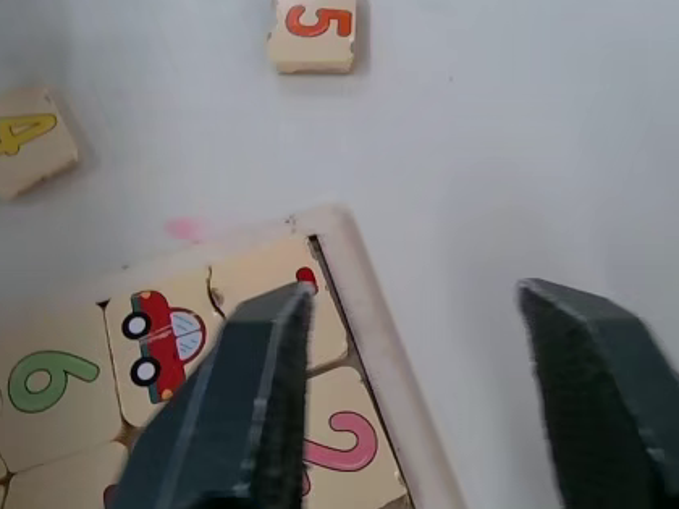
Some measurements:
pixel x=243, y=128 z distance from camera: 191 mm.
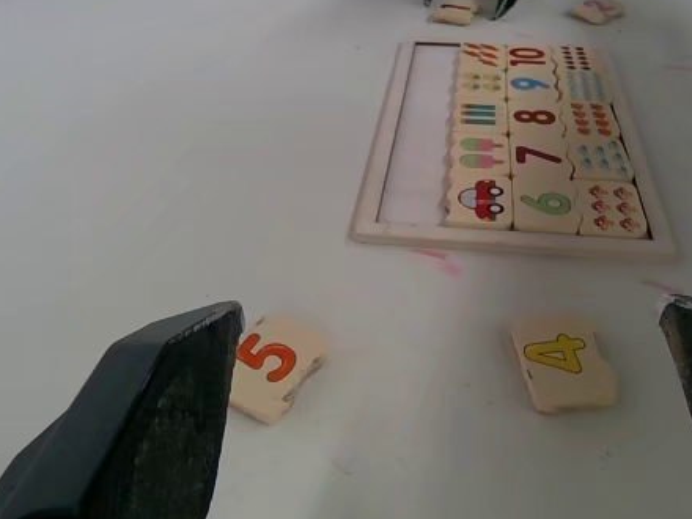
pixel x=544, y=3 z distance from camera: 443 mm.
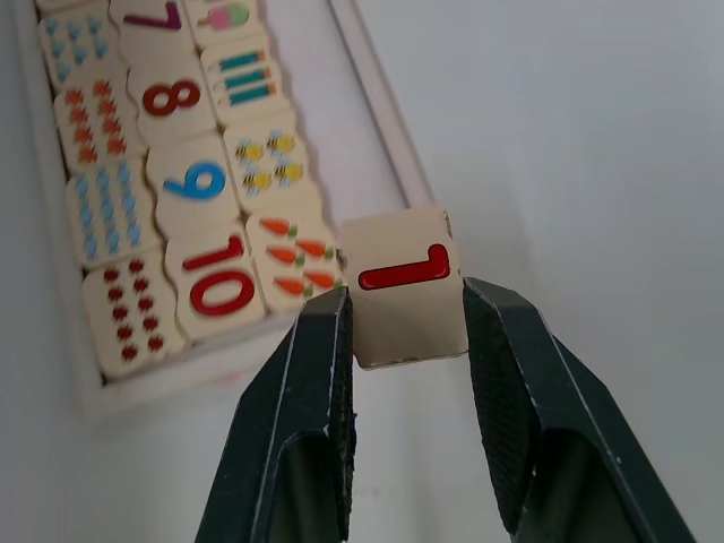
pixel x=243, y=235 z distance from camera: 151 mm.
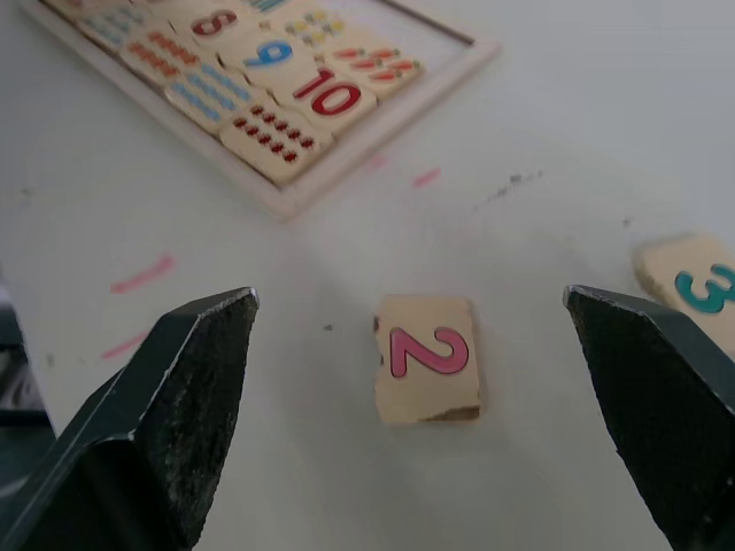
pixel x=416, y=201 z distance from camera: 154 mm.
